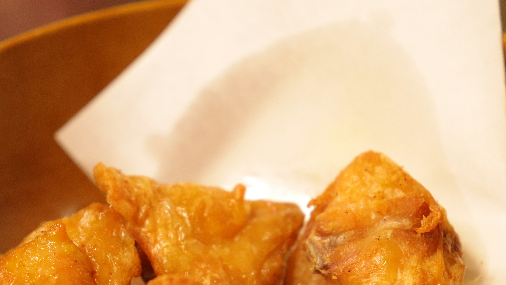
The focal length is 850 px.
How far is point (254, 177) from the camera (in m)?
0.323
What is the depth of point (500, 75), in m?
0.265
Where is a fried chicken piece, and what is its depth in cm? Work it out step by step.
Pixel: (207, 233)
Edge pixels: (96, 181), (281, 266)
Apparent size = √((281 - 96)² + (266 - 181)²) = 204 px
Physical size ≈ 6.0 cm
Depth = focal length · physical size / apparent size = 850 · 6.0 / 204 = 25.0 cm
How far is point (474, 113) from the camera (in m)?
0.269
